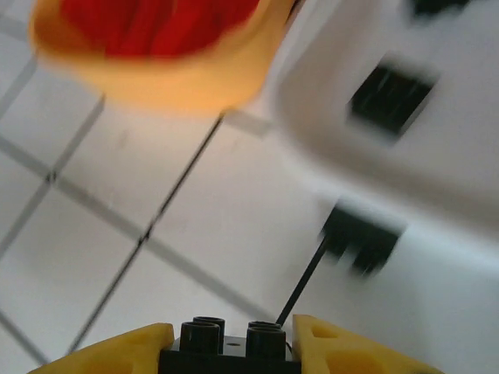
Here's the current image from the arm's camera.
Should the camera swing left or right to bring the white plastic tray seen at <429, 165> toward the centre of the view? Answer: right
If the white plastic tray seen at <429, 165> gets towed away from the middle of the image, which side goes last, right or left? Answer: left
